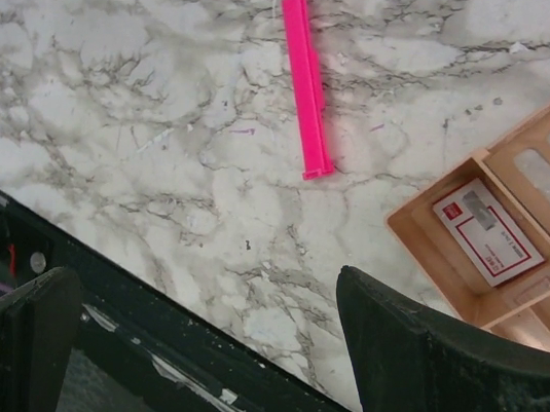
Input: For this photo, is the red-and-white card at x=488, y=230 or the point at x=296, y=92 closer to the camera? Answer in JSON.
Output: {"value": "red-and-white card at x=488, y=230"}
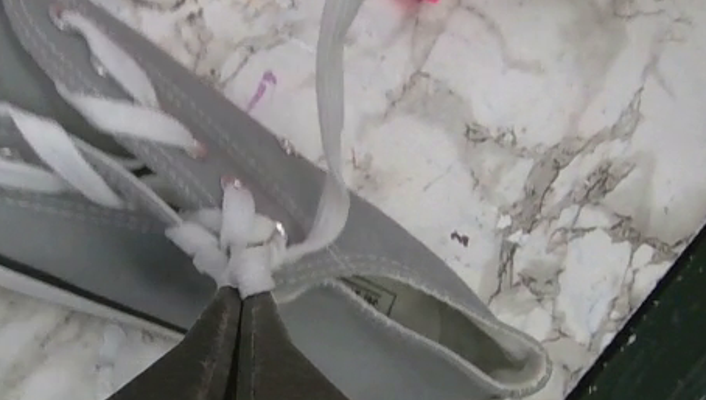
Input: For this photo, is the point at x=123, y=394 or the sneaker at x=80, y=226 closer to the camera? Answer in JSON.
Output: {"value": "point at x=123, y=394"}
